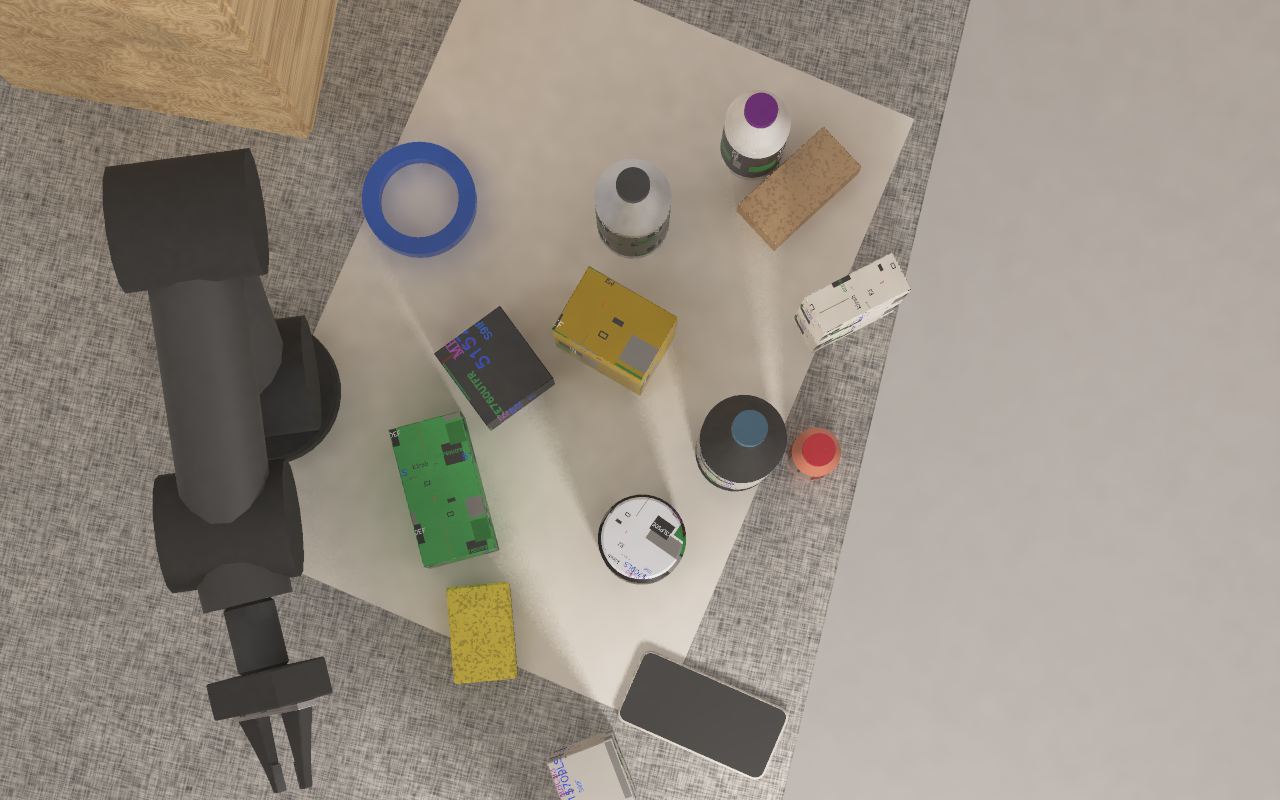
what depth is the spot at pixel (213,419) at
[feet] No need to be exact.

7 ft

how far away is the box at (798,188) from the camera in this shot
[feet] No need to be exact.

8 ft

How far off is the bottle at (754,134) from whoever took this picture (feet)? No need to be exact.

7 ft

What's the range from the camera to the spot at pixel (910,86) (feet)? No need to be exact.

8 ft

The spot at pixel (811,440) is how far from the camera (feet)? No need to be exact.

7 ft

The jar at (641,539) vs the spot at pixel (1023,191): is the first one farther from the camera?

No

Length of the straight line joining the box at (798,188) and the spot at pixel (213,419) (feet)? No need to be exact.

2 ft

